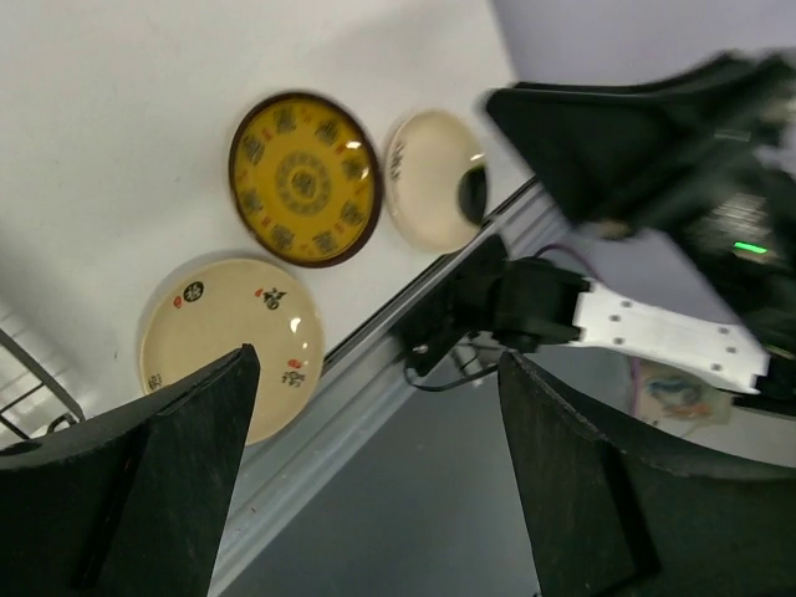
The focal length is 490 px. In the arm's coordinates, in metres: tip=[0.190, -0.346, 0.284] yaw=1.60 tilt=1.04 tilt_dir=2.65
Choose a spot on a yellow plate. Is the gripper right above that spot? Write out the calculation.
Yellow plate: at (305, 179)
Going straight down, the gripper lands at: (153, 314)
Gap right in the image ≈ 0.123 m
Gap up in the image ≈ 0.114 m
Image right, in the arm's axes = (cos(yaw), sin(yaw)) = (cos(1.60), sin(1.60)) = (-0.029, 1.000)
Image up, in the arm's axes = (-sin(yaw), cos(yaw)) = (-1.000, -0.029)
Move = gap right * image right + gap up * image up = 0.123 * (-0.029, 1.000) + 0.114 * (-1.000, -0.029) = (-0.118, 0.120) m
Target = tip + move = (0.190, -0.346) + (-0.118, 0.120) = (0.072, -0.226) m
Distance to move = sqrt((-0.118)^2 + 0.120^2) = 0.168 m
Lined up (within 0.02 m)? 0.168 >= 0.02, so no
